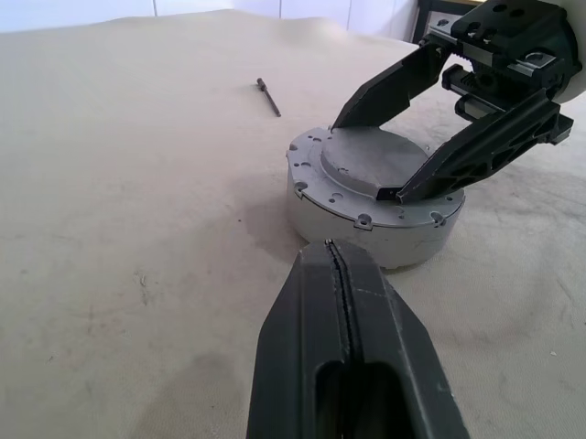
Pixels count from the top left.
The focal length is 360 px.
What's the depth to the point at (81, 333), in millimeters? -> 118
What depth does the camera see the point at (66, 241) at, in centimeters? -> 15
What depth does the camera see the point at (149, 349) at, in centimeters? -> 11
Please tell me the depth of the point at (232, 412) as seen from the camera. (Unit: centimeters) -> 10
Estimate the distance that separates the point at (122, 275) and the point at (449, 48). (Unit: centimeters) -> 18
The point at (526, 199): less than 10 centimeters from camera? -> No.
